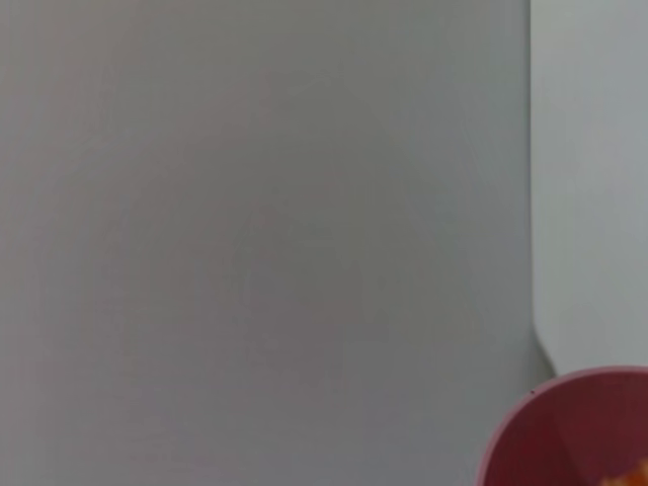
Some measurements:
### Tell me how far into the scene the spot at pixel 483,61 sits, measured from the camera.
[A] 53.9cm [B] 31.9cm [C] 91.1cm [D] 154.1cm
[A] 53.9cm

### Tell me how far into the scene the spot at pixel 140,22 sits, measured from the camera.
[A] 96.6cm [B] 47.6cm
[B] 47.6cm

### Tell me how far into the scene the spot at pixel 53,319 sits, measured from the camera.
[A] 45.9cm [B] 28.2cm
[A] 45.9cm

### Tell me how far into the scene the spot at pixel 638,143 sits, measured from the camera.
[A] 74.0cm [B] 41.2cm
[B] 41.2cm

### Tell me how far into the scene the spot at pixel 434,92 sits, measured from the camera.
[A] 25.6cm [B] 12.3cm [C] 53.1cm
[C] 53.1cm

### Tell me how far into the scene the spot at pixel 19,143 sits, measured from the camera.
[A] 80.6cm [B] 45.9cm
[B] 45.9cm

